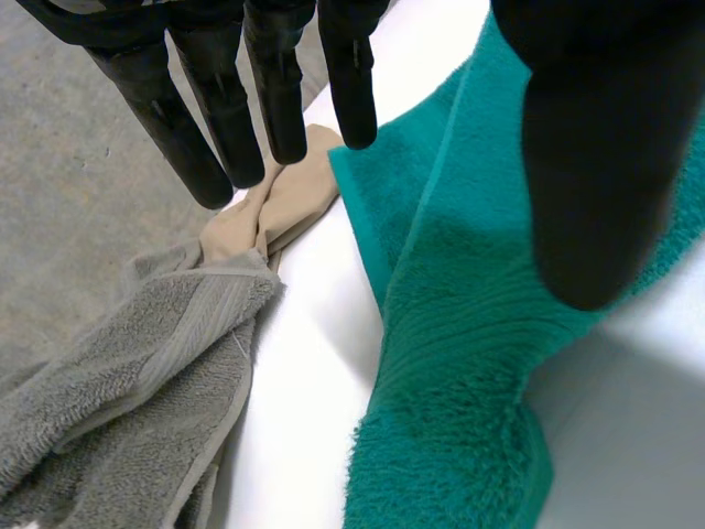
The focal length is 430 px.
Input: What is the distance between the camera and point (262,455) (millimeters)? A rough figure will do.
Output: 240 millimetres.
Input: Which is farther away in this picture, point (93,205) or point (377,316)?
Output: Point (93,205).
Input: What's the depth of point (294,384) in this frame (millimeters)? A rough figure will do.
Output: 255 millimetres.
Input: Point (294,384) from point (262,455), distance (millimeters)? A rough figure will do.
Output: 42 millimetres.
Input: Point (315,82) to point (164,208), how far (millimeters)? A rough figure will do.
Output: 293 millimetres.
